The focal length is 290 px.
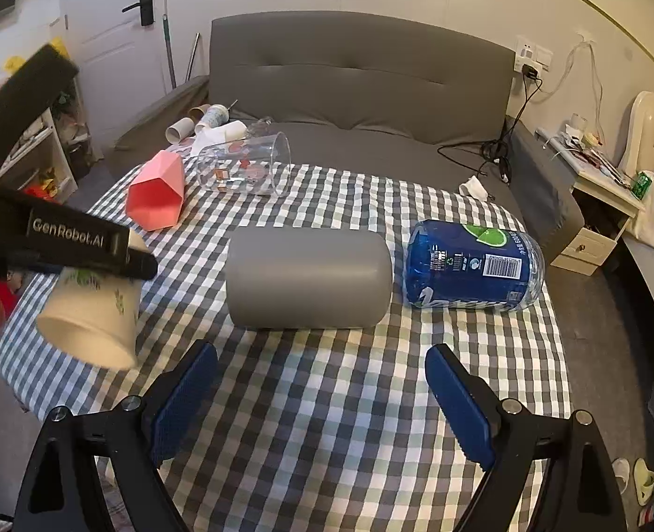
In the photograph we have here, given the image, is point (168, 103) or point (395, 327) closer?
point (395, 327)

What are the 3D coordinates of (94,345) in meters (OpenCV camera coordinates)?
(-0.141, 0.049, 0.129)

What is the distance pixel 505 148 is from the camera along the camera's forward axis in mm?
831

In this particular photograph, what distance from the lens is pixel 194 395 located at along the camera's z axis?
8.4cm

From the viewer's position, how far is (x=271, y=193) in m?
0.32

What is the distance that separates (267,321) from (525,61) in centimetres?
123.5

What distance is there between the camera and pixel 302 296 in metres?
0.17

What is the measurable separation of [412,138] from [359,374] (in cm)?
98.1

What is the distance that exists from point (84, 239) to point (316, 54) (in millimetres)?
1055

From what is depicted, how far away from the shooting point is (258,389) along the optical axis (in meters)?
0.18

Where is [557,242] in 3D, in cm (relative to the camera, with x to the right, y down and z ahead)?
(60.7, -6.2, 58.2)

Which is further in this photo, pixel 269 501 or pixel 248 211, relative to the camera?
pixel 248 211

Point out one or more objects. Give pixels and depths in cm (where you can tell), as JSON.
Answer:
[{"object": "blue bottle", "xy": [473, 269], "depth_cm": 18.8}, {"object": "grey cup", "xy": [308, 278], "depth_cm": 17.2}, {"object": "pink faceted cup", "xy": [156, 198], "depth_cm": 25.9}, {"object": "clear glass", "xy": [243, 168]}]

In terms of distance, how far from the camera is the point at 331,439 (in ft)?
0.53

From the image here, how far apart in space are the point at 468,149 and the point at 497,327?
0.93m

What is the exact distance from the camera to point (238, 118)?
99.3 centimetres

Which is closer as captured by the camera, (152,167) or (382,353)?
(382,353)

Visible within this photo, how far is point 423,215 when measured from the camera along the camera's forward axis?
308mm
